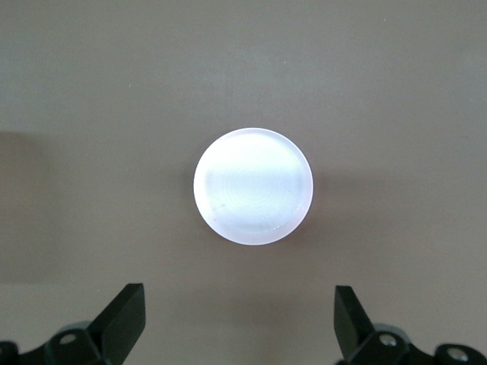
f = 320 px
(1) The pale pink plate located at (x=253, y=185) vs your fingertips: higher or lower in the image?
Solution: higher
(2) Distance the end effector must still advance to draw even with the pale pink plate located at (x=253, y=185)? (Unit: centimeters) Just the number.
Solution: 36
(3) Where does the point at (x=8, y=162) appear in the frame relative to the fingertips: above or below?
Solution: above
